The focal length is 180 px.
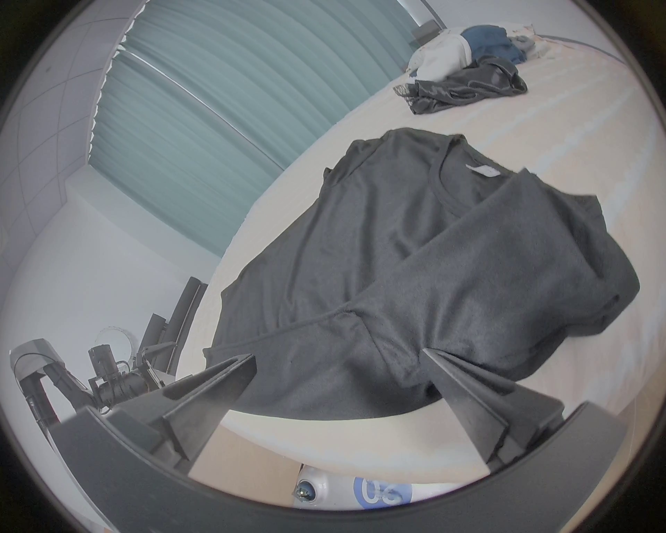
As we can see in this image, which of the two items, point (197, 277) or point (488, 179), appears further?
point (197, 277)

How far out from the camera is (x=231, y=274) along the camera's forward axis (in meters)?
0.575

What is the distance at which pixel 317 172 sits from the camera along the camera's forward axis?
0.508 meters

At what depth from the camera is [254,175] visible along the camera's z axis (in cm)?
155.1

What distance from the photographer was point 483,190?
4.75 inches

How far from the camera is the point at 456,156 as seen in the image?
16.2 cm

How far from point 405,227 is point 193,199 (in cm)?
233.5

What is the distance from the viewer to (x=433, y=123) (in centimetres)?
23.1

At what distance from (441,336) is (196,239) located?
2.811 metres

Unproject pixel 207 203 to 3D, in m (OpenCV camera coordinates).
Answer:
(-1.425, -0.710, 1.729)

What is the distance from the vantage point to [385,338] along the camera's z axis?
0.125 meters

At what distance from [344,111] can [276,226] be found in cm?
134.1

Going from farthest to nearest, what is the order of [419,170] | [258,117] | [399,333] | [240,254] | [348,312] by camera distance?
[258,117], [240,254], [419,170], [348,312], [399,333]

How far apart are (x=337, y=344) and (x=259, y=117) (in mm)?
1748

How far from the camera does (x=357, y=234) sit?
21.2 centimetres

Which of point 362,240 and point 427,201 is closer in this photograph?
point 427,201

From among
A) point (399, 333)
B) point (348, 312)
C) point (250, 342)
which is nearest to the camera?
point (399, 333)

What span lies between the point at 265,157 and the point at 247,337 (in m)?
1.677

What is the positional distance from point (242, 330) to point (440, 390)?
12.43 inches

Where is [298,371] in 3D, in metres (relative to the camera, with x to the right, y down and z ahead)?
(-0.034, 0.105, 0.163)

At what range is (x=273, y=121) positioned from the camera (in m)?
1.197

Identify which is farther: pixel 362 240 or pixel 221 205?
pixel 221 205

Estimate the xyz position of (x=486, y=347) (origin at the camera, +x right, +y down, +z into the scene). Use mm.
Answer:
(79, 42, 70)
